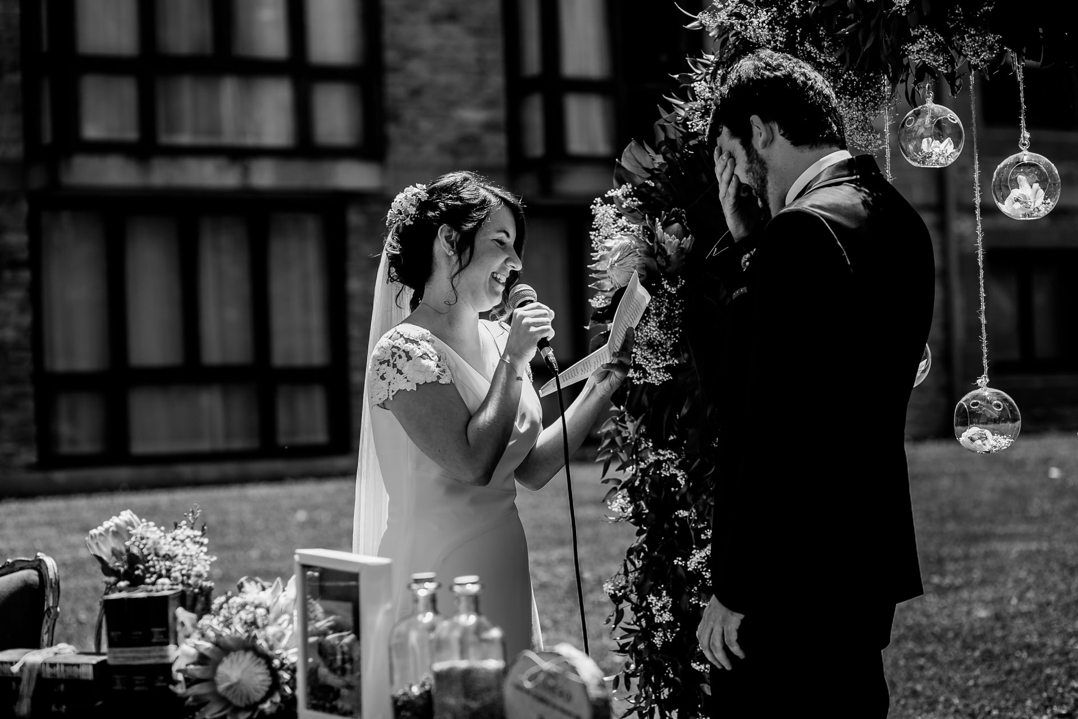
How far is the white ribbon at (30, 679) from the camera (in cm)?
340.6
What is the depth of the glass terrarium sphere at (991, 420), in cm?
350.8
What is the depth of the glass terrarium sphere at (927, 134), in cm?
357.0
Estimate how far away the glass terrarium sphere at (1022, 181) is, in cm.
356.4
